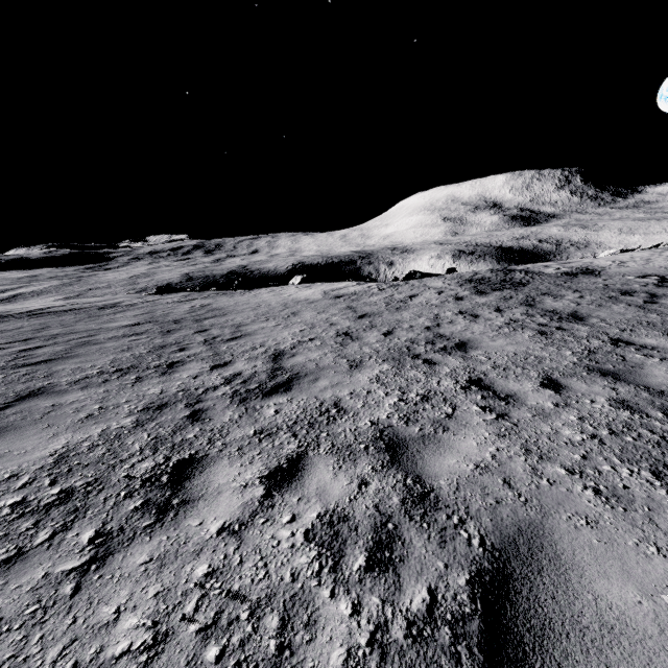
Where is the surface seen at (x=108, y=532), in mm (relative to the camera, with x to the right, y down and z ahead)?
(-1726, 1519, 2551)

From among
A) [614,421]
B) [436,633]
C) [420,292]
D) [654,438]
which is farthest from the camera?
[420,292]

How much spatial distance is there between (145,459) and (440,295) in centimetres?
1208

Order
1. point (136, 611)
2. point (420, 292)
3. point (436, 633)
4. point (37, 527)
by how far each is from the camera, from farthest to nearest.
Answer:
point (420, 292) → point (37, 527) → point (136, 611) → point (436, 633)

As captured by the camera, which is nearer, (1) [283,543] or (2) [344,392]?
(1) [283,543]

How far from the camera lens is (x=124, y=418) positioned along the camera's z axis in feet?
14.8

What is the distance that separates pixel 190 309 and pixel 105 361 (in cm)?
801

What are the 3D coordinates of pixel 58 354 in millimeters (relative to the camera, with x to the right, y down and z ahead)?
(-6562, 486, 7969)

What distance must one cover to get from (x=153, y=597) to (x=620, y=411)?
504 cm

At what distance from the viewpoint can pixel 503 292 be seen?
1295 cm

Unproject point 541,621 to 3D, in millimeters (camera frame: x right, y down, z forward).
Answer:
(1107, 1537, 1785)

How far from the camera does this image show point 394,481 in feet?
9.74

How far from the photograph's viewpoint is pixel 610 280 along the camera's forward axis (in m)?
13.6

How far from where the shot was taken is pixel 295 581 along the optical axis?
6.82ft

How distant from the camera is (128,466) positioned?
3428 mm

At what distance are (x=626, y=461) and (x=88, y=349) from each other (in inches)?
410

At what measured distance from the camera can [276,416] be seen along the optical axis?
441cm

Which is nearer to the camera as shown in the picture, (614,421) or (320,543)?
(320,543)

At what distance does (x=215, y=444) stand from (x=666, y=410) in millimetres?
5384

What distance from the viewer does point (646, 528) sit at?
7.71ft

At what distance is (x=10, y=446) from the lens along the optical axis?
3.84m

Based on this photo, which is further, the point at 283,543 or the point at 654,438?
the point at 654,438

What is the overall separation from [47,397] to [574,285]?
643 inches
